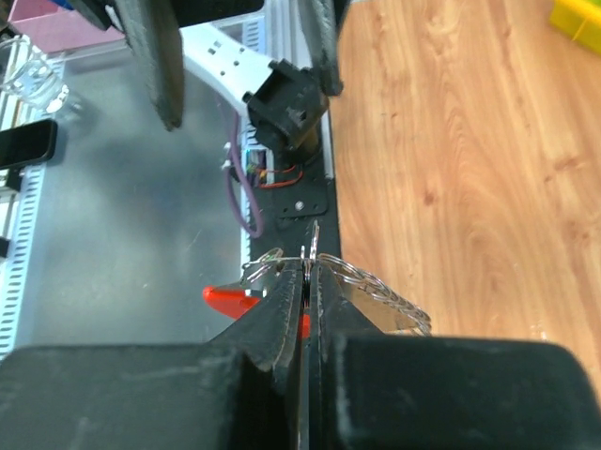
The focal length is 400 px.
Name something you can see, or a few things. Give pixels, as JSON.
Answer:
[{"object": "red tag", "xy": [226, 298]}]

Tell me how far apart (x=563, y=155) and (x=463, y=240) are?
164mm

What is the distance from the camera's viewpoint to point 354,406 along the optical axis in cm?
3.1

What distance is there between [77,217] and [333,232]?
0.39m

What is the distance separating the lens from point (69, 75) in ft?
2.33

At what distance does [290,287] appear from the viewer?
0.11 meters

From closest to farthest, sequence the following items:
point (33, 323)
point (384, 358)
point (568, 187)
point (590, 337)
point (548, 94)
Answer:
point (384, 358) < point (590, 337) < point (568, 187) < point (548, 94) < point (33, 323)

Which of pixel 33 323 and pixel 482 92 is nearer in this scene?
pixel 482 92

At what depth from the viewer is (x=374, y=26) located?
60.5cm

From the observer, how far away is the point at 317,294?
10.7 cm

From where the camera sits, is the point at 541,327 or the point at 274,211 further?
the point at 274,211

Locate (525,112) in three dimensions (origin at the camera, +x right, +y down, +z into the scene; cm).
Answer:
(29.0, -14.6, 51.2)

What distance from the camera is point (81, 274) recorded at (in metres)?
0.58

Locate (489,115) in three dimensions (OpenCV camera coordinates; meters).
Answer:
(0.248, -0.143, 0.521)

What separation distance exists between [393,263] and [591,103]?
0.32 metres

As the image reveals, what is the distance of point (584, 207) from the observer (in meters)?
0.46

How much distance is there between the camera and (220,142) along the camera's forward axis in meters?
0.60

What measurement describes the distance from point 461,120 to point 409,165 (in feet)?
0.30
